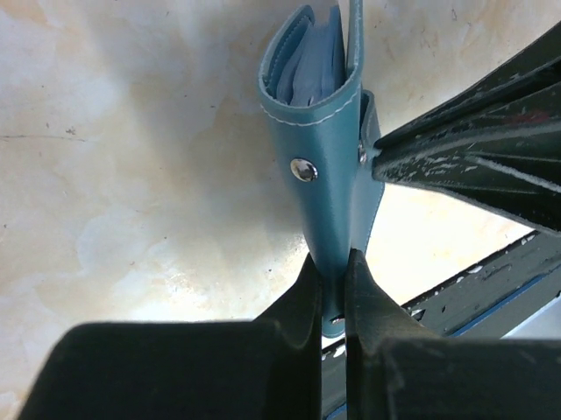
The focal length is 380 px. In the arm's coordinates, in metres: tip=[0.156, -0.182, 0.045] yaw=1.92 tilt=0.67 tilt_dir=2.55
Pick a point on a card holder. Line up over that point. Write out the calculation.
Card holder: pixel (324, 130)
Spot straight below the gripper: (295, 219)
Offset right in the picture: about -0.024 m, ignoring height (the point only appears right of the landing spot because of the viewpoint)
Offset up in the picture: about 0.063 m
Picture right, in the arm's axes = (cos(yaw), sin(yaw)) = (cos(1.92), sin(1.92)) = (-0.342, 0.940)
Picture up, in the arm's axes = (-sin(yaw), cos(yaw)) = (-0.940, -0.342)
Move = offset right * picture right + offset up * picture up = -0.024 * (-0.342, 0.940) + 0.063 * (-0.940, -0.342) = (-0.051, -0.044) m
New position = tip + move = (0.156, -0.182) + (-0.051, -0.044) = (0.105, -0.226) m
Distance to move = sqrt((-0.051)^2 + (-0.044)^2) = 0.067 m
Lined up before the move (within 0.02 m)? 0.067 >= 0.02, so no
